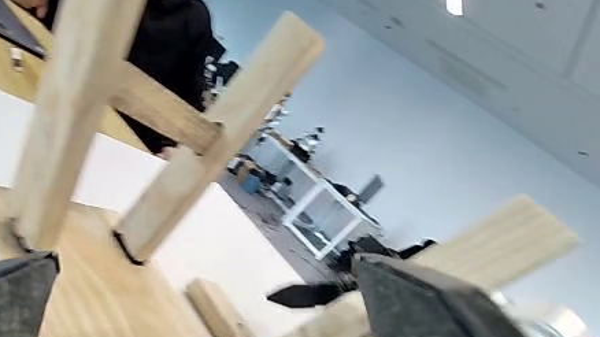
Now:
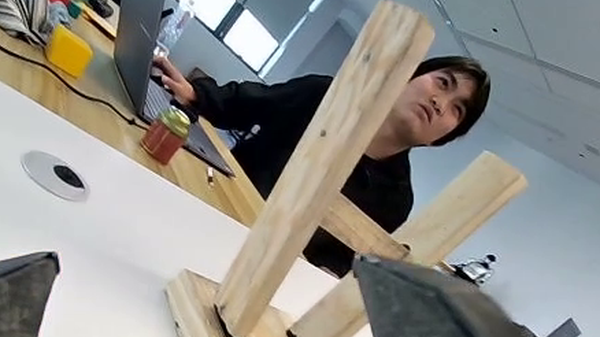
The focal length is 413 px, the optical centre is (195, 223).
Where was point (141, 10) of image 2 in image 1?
out of view
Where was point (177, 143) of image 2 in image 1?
out of view
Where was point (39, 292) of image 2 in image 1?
on the gripper
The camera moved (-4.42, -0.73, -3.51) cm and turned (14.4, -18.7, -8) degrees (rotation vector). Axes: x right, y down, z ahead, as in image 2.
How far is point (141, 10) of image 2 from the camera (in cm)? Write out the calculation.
Same point in image 1: out of view, so can't triangulate
Depth ≈ 74.2 cm
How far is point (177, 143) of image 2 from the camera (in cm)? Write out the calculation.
Same point in image 1: out of view, so can't triangulate
Depth ≈ 60.1 cm
